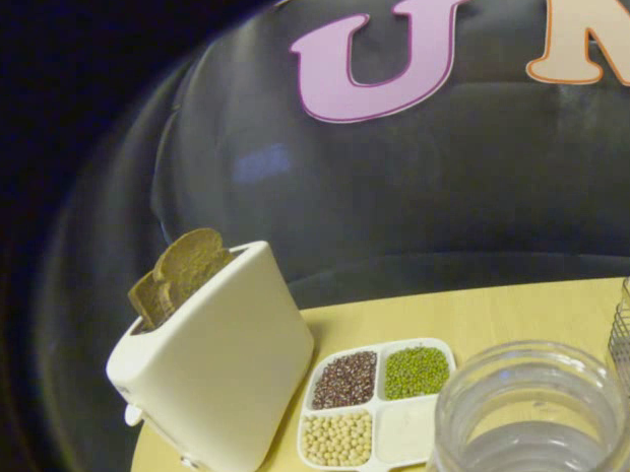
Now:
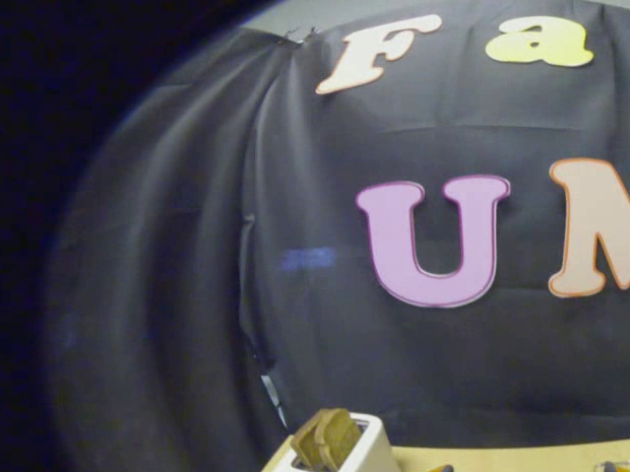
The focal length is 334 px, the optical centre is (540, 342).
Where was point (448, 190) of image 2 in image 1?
[398, 8]
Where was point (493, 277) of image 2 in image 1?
[450, 71]
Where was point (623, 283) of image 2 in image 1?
[626, 80]
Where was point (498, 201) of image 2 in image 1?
[459, 5]
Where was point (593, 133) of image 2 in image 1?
out of view
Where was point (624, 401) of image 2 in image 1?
out of view
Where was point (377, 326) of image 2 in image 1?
[298, 158]
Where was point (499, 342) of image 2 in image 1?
[459, 150]
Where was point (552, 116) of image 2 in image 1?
out of view
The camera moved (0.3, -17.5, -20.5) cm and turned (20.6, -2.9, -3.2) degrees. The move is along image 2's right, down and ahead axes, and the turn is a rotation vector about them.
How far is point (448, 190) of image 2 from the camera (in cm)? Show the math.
Match in image 1: (398, 8)
Lens distortion: too large to triangulate
Depth ≈ 58.4 cm
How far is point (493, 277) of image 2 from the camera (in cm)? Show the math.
Match in image 1: (450, 71)
Lens distortion: too large to triangulate
Depth ≈ 67.3 cm
